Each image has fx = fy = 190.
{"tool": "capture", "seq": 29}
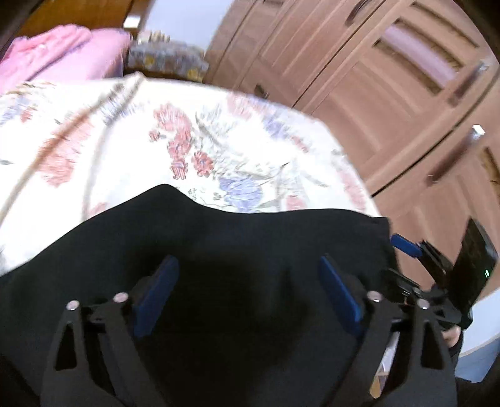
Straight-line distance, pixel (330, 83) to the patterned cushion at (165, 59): 100.5 cm.
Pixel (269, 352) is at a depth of 11.8 cm.
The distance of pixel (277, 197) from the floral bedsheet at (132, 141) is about 19.1 cm.
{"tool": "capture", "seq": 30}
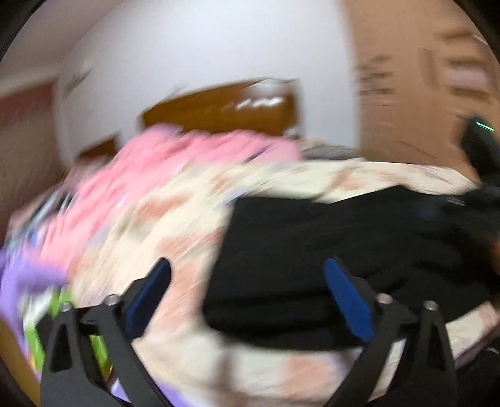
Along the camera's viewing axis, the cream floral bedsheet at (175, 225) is 35.9 cm out.
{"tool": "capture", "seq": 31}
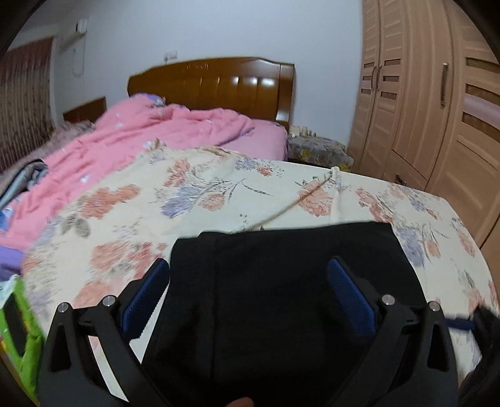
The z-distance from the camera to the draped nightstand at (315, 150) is 140.0 cm.
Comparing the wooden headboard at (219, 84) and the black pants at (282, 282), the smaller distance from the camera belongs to the black pants.
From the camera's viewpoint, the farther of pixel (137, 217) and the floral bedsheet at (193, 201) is the floral bedsheet at (193, 201).
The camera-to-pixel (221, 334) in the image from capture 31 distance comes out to 12.7 cm.
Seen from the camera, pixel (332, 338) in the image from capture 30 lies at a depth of 13.2 cm.
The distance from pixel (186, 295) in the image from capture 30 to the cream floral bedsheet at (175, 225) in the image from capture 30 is 17.8 cm.
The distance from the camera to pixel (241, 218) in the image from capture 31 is 33.7 cm.
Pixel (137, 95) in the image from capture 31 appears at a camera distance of 140.3 cm.
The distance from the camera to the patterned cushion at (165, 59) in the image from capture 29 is 86.2 cm.
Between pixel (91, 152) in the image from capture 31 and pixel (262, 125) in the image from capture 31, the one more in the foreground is pixel (91, 152) in the image from capture 31.
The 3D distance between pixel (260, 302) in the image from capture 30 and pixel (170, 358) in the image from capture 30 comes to 11.5 cm.
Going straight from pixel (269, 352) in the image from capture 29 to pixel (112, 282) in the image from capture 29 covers 12.3 cm.
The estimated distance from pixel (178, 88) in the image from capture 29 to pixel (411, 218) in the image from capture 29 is 55.4 cm.
